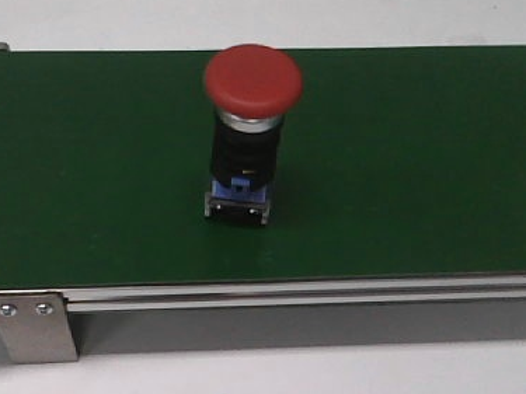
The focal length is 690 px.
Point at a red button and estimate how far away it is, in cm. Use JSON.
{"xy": [254, 80], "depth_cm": 27.2}
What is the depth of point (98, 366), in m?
0.36
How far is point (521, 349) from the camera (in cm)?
38.3
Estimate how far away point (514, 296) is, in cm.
33.5
